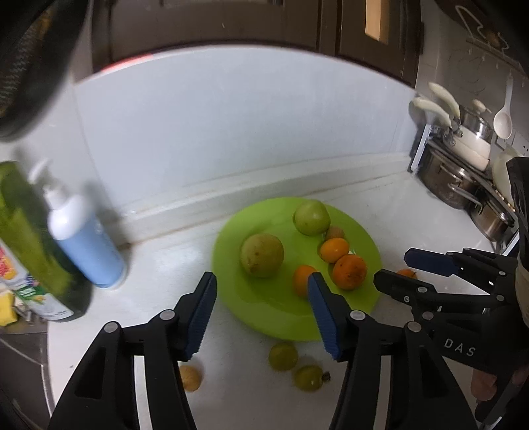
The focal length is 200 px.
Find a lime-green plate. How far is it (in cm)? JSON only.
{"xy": [264, 308], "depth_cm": 20.2}
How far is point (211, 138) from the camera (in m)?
0.24
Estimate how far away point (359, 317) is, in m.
0.07
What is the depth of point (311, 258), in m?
0.26
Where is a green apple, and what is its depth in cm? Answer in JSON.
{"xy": [311, 217], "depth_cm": 26.3}
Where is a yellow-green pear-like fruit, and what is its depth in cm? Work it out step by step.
Pixel: (262, 255)
Opposite edges: (240, 252), (284, 257)
Size in the image = sqrt((284 - 240)^2 + (257 - 252)^2) = 44 px
Real size ≈ 4.9 cm
Distance = focal length * real size / size in the image = 200 * 4.9 / 44 = 22.3 cm
